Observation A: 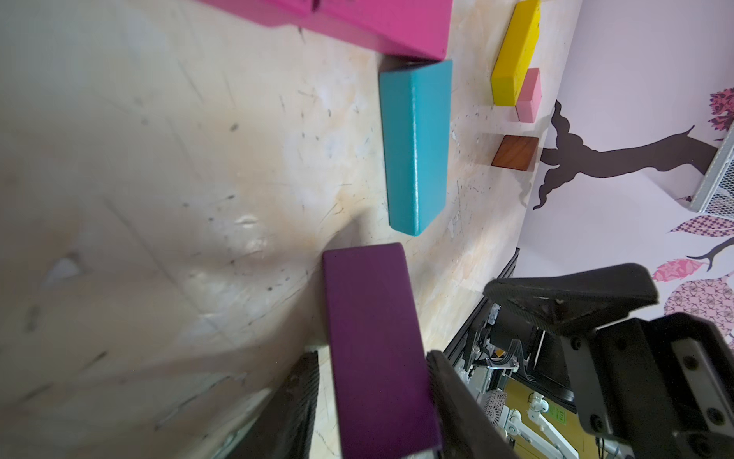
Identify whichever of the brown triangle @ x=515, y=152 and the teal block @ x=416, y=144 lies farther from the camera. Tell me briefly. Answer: Looks like the brown triangle.
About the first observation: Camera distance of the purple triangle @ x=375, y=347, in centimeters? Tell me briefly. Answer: Close to 8.2 cm.
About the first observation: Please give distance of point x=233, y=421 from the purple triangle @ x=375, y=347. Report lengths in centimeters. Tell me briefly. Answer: Around 4.6 cm, point to point.
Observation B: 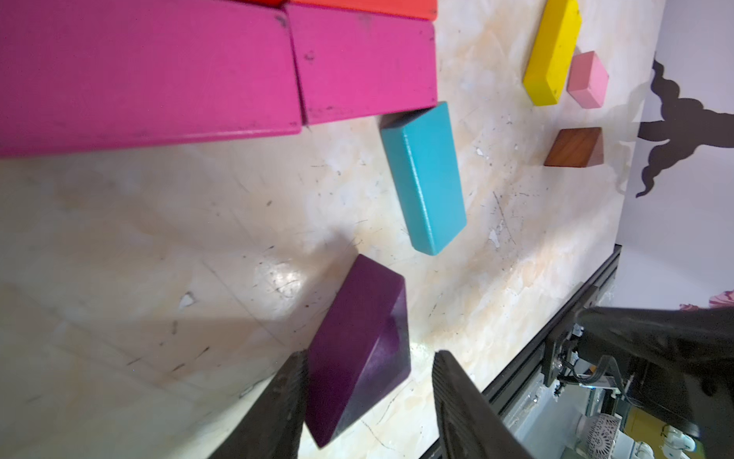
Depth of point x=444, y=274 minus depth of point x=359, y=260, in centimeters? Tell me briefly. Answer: About 5.0 cm further away.
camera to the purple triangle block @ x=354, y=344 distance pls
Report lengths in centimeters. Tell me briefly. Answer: The depth is 9.7 cm.
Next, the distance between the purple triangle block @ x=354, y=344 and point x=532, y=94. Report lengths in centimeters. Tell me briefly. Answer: Just about 19.9 cm.
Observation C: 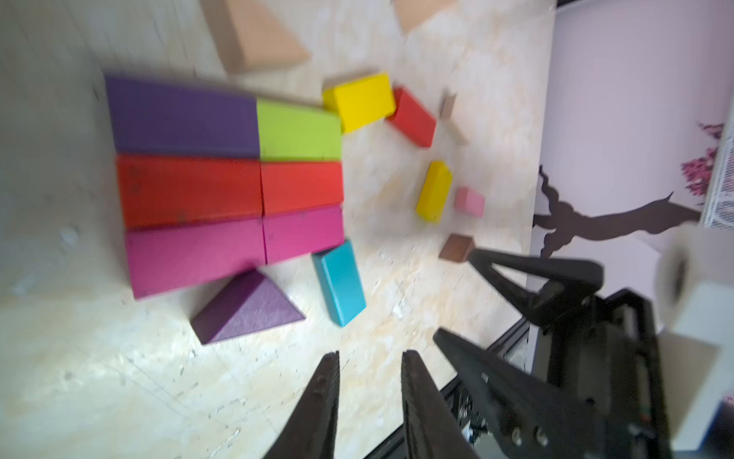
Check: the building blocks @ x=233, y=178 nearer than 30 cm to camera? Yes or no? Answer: yes
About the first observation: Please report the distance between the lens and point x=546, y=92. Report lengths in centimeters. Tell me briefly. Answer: Approximately 41.7 cm.
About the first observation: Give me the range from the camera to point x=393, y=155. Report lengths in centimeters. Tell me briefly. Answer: Point x=393, y=155 sits about 9.9 cm away.
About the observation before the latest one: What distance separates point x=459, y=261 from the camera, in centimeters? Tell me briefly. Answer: I'd estimate 17.1 cm.
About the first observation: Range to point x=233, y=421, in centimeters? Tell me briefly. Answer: 7.9 cm, roughly.
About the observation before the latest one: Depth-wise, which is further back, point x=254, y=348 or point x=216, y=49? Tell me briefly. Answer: It's point x=254, y=348.
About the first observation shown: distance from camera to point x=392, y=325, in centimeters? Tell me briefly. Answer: Maybe 8.6 cm.
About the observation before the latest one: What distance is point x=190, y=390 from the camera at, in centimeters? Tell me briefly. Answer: Depth: 8.5 cm.
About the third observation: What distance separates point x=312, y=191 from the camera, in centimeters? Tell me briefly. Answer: The camera is 17.5 cm from point x=312, y=191.
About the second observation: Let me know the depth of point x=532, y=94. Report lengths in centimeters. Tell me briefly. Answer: That's 18.4 cm.
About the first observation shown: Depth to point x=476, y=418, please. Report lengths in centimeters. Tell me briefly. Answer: Maybe 6.6 cm.
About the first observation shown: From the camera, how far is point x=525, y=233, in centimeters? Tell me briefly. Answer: Its depth is about 69.2 cm.
